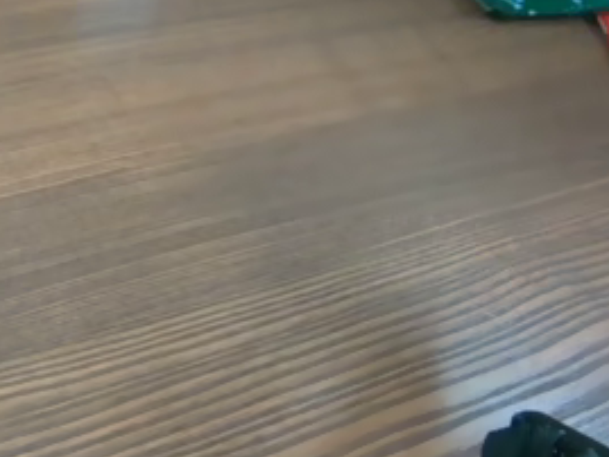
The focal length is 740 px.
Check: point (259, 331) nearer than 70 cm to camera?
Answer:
Yes.
